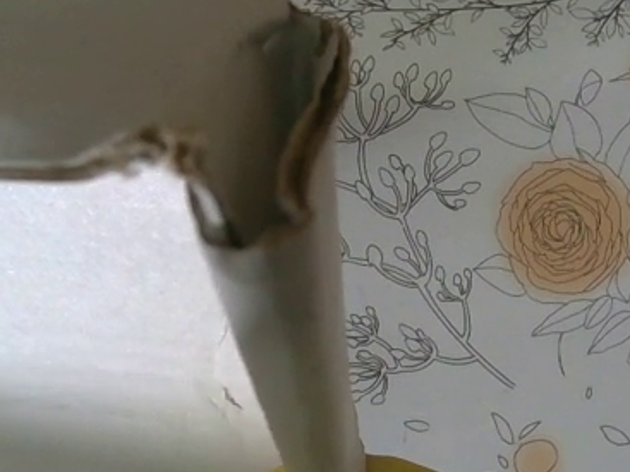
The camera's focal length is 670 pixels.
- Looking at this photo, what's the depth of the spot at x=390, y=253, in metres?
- 0.182 metres
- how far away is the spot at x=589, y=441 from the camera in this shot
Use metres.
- 0.186 metres
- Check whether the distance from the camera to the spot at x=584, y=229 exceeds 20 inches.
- No
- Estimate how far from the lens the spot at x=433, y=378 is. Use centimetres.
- 18.3 centimetres
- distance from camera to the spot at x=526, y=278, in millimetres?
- 184 millimetres
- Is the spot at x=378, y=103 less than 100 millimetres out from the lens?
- No
